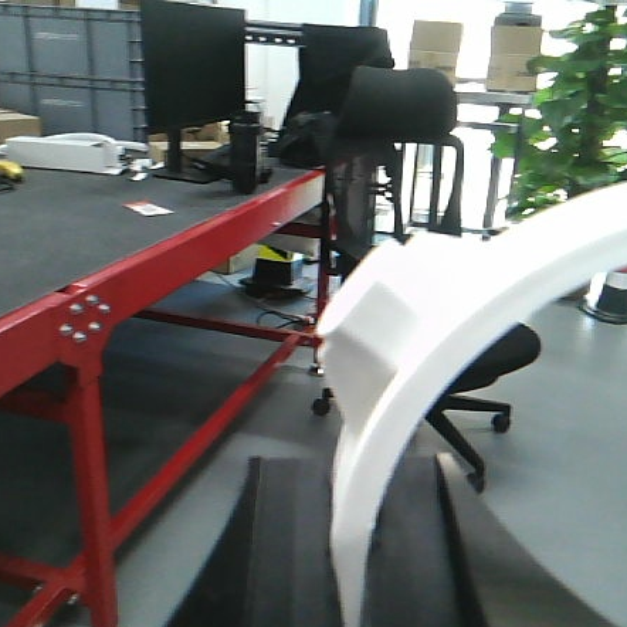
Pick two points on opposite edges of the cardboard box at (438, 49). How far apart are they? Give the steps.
Actual size ≈ 22.6 cm
Opposite edges: (410, 45), (457, 52)
Size in the image = √((457 - 410)² + (52 - 45)²) = 48 px
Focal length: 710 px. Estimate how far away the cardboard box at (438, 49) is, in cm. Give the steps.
Depth = focal length · actual size / size in the image = 710 · 22.6 / 48 = 334.3 cm
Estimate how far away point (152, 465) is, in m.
2.006
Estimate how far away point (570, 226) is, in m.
0.084
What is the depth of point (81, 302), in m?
1.165
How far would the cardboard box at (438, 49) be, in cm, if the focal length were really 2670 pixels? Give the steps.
Depth = focal length · actual size / size in the image = 2670 · 22.6 / 48 = 1257.1 cm
